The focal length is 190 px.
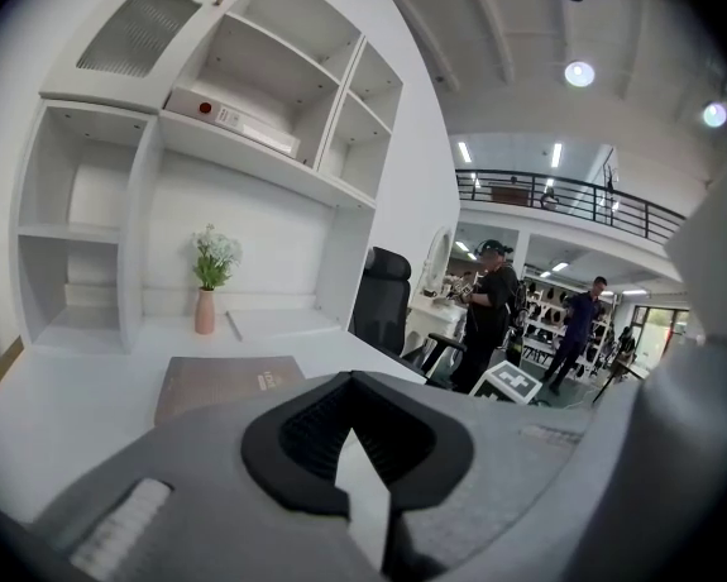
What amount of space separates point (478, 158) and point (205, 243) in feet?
20.684

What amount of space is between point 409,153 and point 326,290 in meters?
1.116

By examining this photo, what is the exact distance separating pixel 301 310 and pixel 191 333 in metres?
0.458

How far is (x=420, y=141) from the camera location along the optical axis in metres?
1.202

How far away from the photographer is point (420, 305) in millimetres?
1773

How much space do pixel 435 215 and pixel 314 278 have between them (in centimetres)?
146.8

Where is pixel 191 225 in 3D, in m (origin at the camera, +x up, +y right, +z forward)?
(0.195, -0.532, 0.444)

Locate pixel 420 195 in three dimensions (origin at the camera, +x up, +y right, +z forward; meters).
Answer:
(0.772, 0.469, 1.412)

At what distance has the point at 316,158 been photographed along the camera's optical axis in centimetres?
45.1

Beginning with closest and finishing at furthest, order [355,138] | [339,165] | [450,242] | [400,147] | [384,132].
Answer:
[384,132] < [355,138] < [339,165] < [400,147] < [450,242]

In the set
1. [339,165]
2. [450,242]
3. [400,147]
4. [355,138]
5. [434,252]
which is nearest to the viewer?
[355,138]

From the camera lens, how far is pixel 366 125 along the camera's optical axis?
1.948 ft

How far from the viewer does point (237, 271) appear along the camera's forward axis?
1.990 ft

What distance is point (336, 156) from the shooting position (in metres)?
0.739

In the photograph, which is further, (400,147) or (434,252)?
(434,252)

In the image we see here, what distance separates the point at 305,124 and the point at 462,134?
5716 millimetres

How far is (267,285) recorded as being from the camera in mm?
715

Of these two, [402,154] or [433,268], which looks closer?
[402,154]

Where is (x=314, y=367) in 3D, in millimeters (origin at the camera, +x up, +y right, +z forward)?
(-208, -131, 489)

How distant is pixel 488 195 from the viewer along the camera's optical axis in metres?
3.686

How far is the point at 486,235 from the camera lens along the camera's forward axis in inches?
161.13

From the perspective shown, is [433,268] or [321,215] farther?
[433,268]

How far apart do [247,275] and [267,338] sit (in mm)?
263
